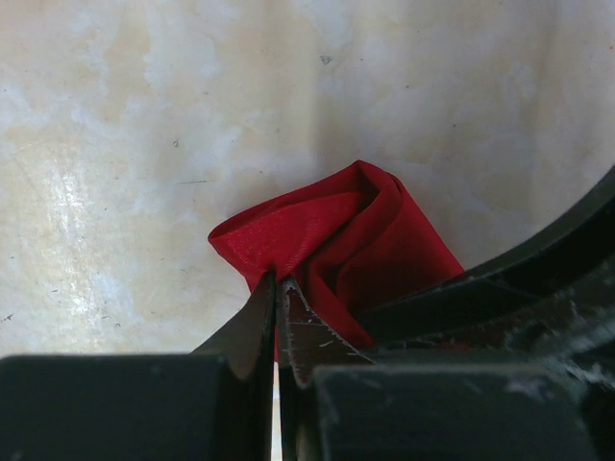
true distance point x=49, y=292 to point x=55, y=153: 0.057 m.
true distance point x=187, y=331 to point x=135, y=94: 0.098 m.
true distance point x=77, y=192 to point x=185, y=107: 0.054 m.
